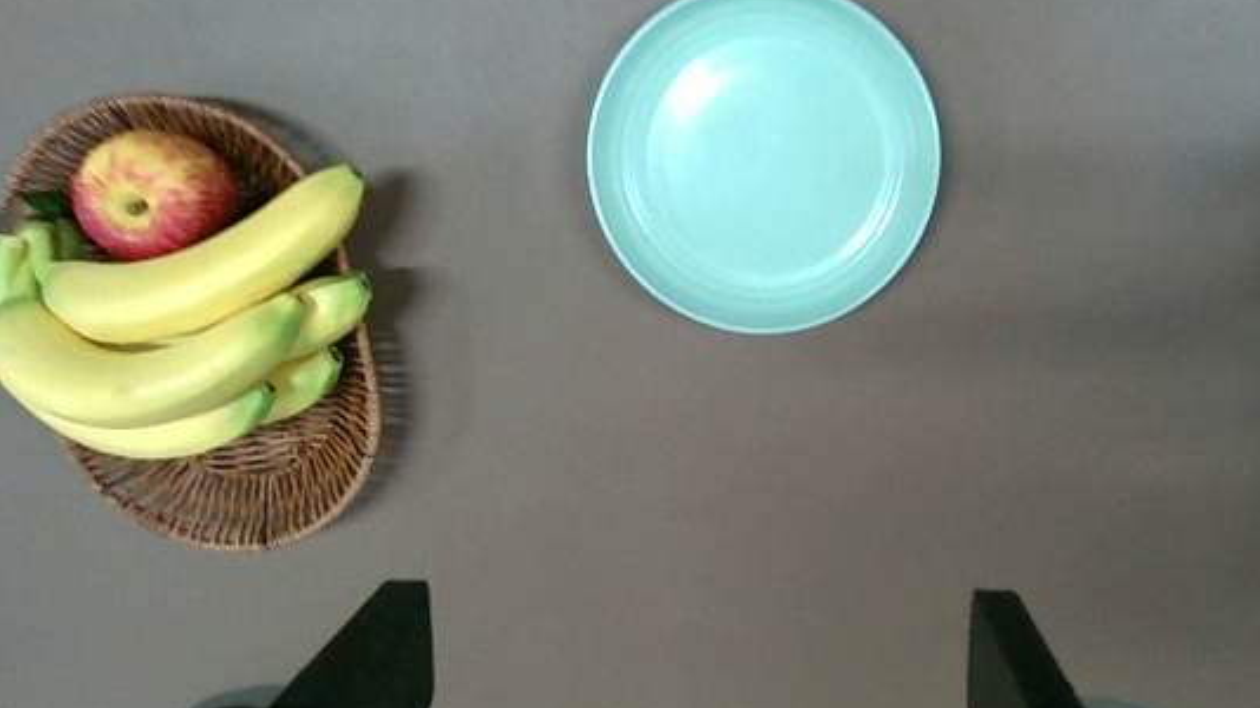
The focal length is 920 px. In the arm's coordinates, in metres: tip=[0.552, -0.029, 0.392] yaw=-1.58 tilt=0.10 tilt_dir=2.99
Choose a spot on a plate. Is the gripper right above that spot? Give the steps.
Plate: pixel (765, 138)
Going straight down, the gripper lands at: (751, 278)
Offset right in the image ≈ 0.010 m
Offset up in the image ≈ 0.082 m
Image right, in the arm's axes = (cos(yaw), sin(yaw)) = (cos(-1.58), sin(-1.58)) = (-0.009, -1.000)
Image up, in the arm's axes = (-sin(yaw), cos(yaw)) = (1.000, -0.009)
Move = offset right * image right + offset up * image up = 0.010 * (-0.009, -1.000) + 0.082 * (1.000, -0.009) = (0.082, -0.011) m
Goal = tip + move = (0.552, -0.029) + (0.082, -0.011) = (0.634, -0.040) m
Distance to move = sqrt(0.082^2 + (-0.011)^2) = 0.083 m
Lined up (within 0.02 m)? 0.083 >= 0.02, so no
